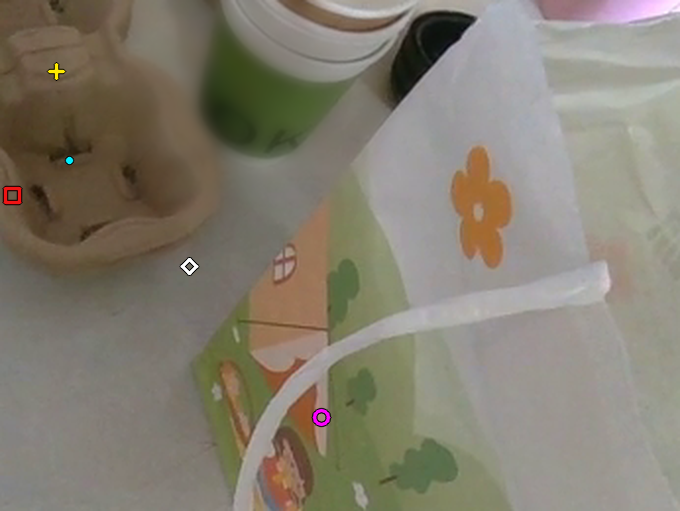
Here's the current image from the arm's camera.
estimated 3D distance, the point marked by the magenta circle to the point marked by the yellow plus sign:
8 inches
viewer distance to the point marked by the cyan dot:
15 inches
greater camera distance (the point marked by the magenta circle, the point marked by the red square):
the point marked by the red square
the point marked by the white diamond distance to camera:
16 inches
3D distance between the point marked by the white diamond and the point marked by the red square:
4 inches
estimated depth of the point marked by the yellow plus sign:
14 inches
